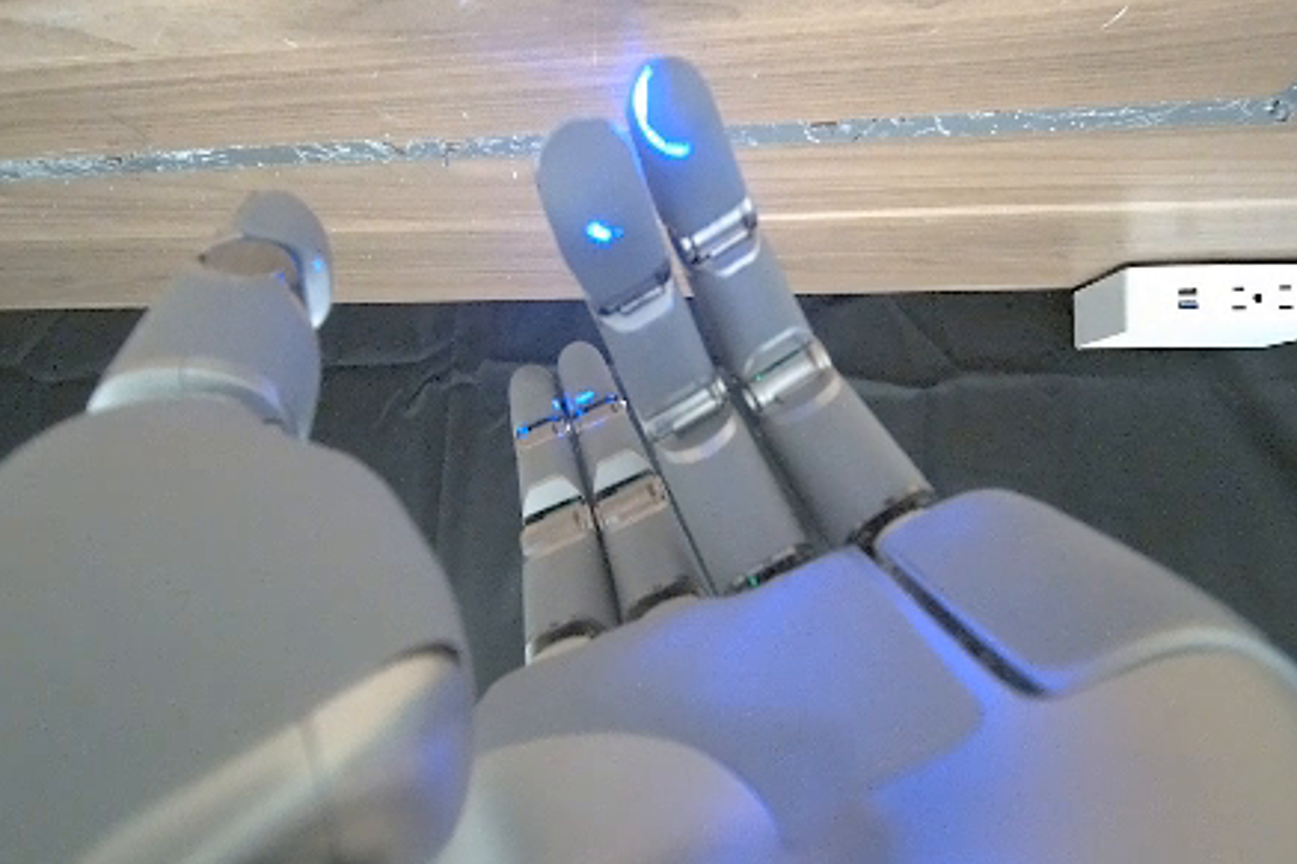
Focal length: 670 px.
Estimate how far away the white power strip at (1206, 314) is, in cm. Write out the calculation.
Physical size ≈ 5.5 cm
Edges: (1205, 264), (1207, 344)
Apparent size = √((1207 − 1205)² + (344 − 264)²) = 80 px
Distance = focal length × physical size / apparent size = 670 × 5.5 / 80 = 46.1 cm
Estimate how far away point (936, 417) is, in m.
0.53
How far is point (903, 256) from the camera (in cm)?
45.0
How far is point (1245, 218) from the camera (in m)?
0.38
